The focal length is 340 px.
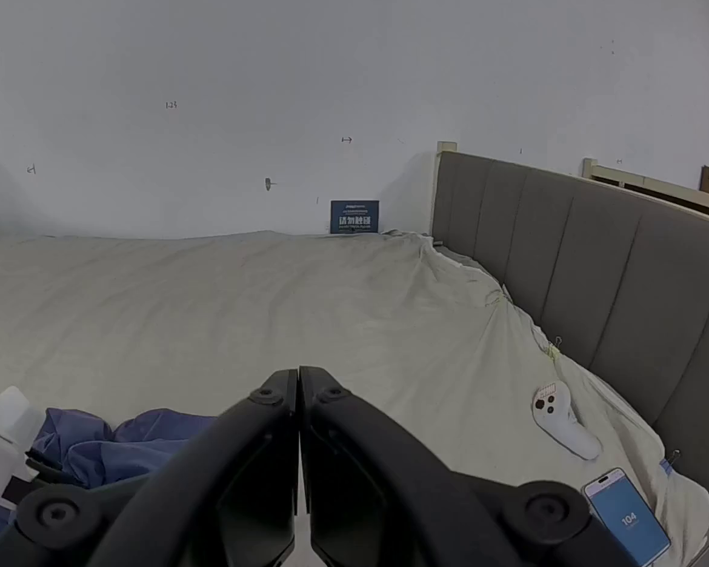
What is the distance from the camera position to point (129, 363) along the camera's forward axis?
48.1 centimetres

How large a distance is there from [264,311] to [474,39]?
3.967 ft

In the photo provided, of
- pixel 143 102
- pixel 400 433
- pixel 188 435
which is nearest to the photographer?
pixel 400 433

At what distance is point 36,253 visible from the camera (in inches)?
30.71

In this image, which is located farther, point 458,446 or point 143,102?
point 143,102

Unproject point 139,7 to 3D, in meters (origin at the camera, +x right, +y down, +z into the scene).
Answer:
(-0.716, -0.922, 0.743)

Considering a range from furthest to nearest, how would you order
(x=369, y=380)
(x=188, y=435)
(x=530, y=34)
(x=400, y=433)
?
1. (x=530, y=34)
2. (x=369, y=380)
3. (x=188, y=435)
4. (x=400, y=433)

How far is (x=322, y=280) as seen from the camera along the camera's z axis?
0.83 metres

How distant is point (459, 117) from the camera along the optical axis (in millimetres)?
1154

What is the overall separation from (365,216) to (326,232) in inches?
6.07

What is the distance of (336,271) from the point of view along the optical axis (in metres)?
0.88

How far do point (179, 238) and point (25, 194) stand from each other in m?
0.73

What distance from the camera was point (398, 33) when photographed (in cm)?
97.9

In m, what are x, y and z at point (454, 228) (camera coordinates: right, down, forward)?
(0.305, -0.160, 1.017)

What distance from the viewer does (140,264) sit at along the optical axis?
815 mm

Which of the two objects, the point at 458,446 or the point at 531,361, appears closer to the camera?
the point at 458,446

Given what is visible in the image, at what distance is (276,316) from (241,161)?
0.66 metres

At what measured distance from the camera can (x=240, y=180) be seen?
1092 millimetres

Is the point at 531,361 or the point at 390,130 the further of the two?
the point at 390,130

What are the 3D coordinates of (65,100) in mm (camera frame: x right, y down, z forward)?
(-1043, -626, 813)

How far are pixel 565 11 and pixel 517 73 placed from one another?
470mm

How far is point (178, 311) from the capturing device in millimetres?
644

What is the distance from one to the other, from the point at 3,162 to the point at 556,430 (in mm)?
1864
